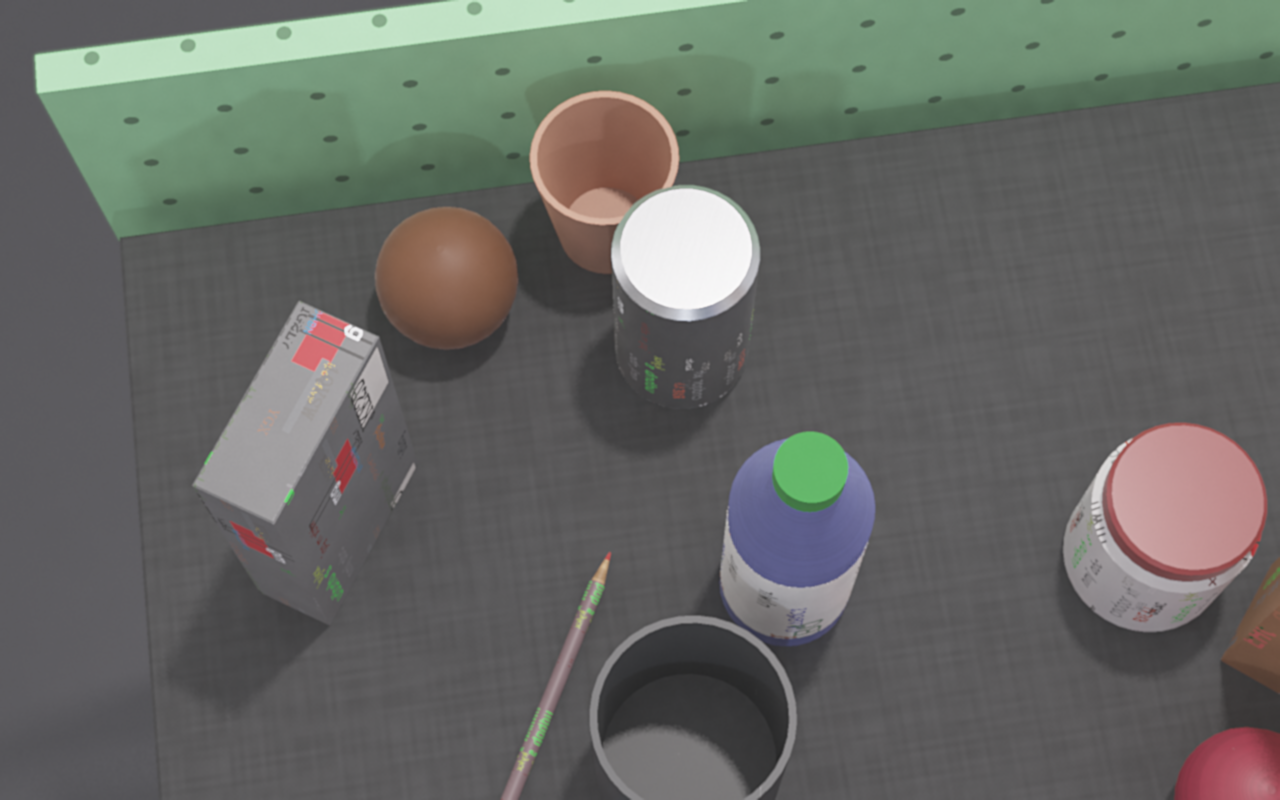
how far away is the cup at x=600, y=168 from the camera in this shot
That's 108.2 centimetres.
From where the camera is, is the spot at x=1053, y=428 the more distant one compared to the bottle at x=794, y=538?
yes
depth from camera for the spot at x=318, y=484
The spot at x=318, y=484 sits about 90.4 centimetres away.
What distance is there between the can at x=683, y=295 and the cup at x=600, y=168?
Around 15.6 centimetres.
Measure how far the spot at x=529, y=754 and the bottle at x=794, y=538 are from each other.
The distance is about 18.8 centimetres.
